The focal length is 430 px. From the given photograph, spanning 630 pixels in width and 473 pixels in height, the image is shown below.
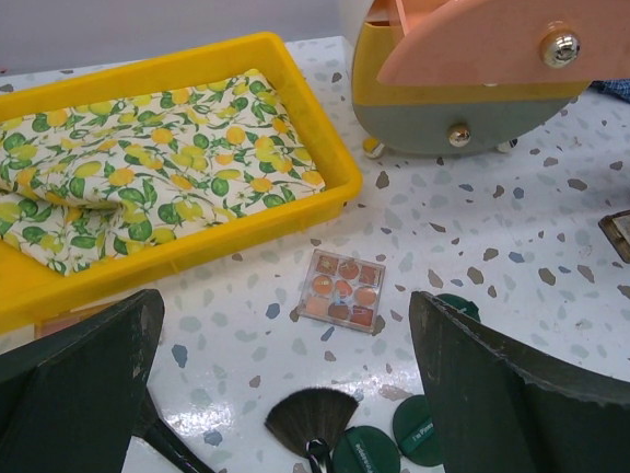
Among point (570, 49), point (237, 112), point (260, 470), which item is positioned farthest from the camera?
point (237, 112)

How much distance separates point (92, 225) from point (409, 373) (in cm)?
32.6

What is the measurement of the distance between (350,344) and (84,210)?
0.941 feet

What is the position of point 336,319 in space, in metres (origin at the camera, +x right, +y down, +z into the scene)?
(0.019, 0.074, 0.382)

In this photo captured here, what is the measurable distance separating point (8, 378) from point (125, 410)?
4.8cm

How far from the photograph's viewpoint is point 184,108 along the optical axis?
0.476 metres

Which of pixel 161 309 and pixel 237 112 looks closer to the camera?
pixel 161 309

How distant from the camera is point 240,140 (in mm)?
457

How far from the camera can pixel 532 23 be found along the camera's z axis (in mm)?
259

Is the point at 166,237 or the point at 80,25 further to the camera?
the point at 80,25

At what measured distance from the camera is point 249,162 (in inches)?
17.33

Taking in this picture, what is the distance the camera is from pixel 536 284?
41.3 cm

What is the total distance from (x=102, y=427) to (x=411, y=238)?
366mm

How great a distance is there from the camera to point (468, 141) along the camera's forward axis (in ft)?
1.468

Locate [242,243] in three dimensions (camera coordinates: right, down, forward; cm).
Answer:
(-7.0, 0.7, 40.9)

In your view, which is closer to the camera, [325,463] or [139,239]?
[325,463]

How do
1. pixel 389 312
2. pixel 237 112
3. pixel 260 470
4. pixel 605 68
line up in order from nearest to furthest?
pixel 605 68 → pixel 260 470 → pixel 389 312 → pixel 237 112

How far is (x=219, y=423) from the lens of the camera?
343mm

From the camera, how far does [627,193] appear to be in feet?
1.546

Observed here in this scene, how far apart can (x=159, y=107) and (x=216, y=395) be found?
0.320 meters

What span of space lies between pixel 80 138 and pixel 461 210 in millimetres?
406

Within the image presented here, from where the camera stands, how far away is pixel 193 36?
1.879 ft

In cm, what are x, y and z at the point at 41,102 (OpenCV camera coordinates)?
(-29.0, -14.2, 44.0)
